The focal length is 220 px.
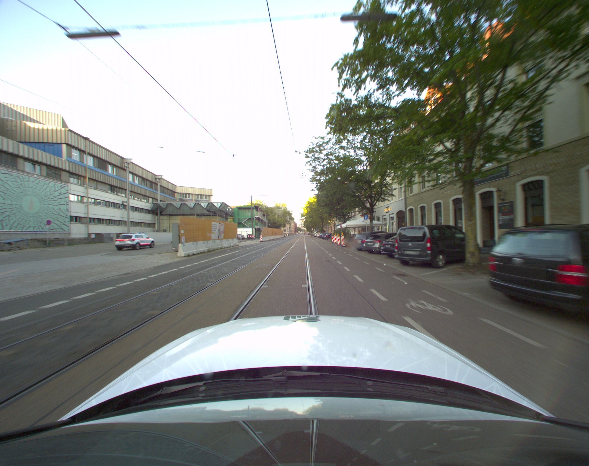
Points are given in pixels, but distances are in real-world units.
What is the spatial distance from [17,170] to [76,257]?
1794 centimetres

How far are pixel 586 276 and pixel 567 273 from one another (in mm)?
193

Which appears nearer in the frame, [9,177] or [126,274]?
[126,274]

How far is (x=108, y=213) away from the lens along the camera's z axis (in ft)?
122

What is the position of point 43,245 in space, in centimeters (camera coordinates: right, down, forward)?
(-2766, 150, 2385)

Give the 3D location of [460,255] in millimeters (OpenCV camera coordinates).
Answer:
(6832, 996, 9279)

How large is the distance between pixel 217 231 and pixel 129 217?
1243 inches

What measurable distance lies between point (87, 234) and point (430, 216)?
4456cm

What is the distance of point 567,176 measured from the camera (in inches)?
349

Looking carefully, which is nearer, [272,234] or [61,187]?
[61,187]

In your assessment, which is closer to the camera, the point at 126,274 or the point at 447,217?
the point at 126,274

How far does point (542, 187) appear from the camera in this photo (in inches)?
392

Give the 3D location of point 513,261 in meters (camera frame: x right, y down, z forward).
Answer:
(4.14, 0.57, 4.24)

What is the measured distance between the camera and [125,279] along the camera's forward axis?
8.48 metres

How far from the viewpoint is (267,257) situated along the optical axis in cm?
1405

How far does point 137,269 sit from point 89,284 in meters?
3.32

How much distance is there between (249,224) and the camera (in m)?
60.9

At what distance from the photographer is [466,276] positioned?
725 cm

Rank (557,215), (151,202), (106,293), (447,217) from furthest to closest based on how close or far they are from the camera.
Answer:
1. (151,202)
2. (447,217)
3. (557,215)
4. (106,293)

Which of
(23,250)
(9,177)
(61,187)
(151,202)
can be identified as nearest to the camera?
(23,250)

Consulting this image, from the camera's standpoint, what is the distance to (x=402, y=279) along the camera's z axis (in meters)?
7.40

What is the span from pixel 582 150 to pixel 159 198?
214 ft

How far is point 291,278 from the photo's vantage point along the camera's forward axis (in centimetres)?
735
